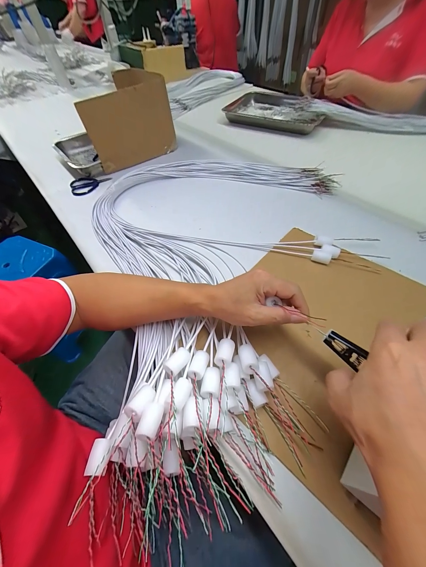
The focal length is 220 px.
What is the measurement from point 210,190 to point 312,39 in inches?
94.15

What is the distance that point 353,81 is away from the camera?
2.528ft

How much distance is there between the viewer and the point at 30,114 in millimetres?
1179

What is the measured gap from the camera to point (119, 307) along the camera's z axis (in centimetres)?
32.3

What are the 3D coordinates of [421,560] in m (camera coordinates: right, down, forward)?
(0.098, 0.130, 0.102)

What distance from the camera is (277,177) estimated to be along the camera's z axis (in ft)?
1.95

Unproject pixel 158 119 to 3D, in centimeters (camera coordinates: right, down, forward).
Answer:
(-16.4, -49.2, 64.8)

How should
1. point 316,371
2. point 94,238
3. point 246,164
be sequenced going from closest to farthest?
point 316,371, point 94,238, point 246,164

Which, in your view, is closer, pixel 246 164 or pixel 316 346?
pixel 316 346

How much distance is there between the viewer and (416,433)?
0.430ft

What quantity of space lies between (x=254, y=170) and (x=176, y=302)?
499mm

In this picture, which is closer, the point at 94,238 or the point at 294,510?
the point at 294,510

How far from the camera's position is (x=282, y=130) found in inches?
31.82

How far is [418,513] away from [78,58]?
104.17 inches

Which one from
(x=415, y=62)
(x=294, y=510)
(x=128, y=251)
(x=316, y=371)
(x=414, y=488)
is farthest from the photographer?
(x=415, y=62)

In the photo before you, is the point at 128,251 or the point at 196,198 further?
the point at 196,198

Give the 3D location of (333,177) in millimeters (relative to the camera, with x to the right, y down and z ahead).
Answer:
(310, -273, 556)

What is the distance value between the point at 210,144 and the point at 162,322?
712 millimetres

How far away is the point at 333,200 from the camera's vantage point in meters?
0.57

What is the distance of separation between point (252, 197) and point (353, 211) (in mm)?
273

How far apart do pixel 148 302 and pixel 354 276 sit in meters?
0.38

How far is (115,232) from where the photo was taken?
0.49 meters

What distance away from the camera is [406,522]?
111mm
